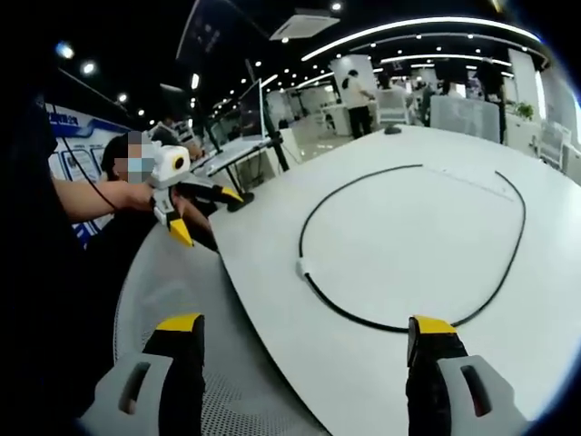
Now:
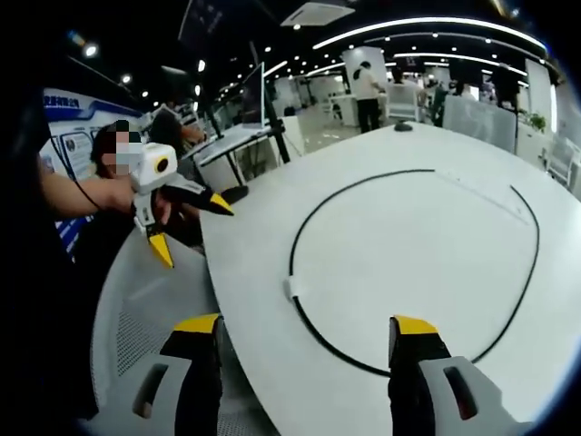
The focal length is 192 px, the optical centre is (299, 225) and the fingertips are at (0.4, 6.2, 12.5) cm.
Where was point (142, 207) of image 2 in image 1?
[161, 199]
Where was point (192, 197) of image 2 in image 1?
[204, 191]
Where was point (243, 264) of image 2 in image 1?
[255, 254]
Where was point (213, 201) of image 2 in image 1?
[225, 192]
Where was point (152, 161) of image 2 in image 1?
[170, 159]
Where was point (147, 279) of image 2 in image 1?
[163, 280]
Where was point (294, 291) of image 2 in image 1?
[305, 269]
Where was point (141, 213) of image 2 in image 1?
[160, 203]
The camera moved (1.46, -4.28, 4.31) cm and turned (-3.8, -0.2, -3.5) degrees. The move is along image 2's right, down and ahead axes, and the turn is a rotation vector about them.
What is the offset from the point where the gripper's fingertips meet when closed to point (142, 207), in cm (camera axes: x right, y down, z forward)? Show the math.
In image 1: (161, 199)
Lens distortion: too large to triangulate
Depth by eye ≈ 21.0 cm
Right of the camera ≈ -22.9 cm
Down from the camera ≈ -2.6 cm
From the fingertips = (right, down, depth) − fingertips = (-22.9, -2.6, 21.0) − (0.4, 6.2, 12.5) = (-23.3, -8.8, 8.5) cm
Between the fingers? no
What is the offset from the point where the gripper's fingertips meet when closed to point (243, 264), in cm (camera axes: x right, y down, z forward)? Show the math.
In image 1: (255, 254)
Lens distortion: small
Corrected for the turn = (255, 254) rotated by (3.8, 0.2, 3.5) degrees = (255, 238)
Disparity in y = 238 − 264 = -26 px
Pixels from centre = 238 − 225 = 13 px
Depth = (focal length × move down − pixels from centre × move ahead) / disparity = (192 × (-4.28) − 13 × 4.31) / (-26) = (-821.76 − 56.03) / (-26) = -877.79 / (-26) = 33.8 cm
Right of the camera ≈ -10.2 cm
Down from the camera ≈ 7.2 cm
From the fingertips = (right, down, depth) − fingertips = (-10.2, 7.2, 33.8) − (0.4, 6.2, 12.5) = (-10.6, 1.0, 21.3) cm
Between the fingers? no
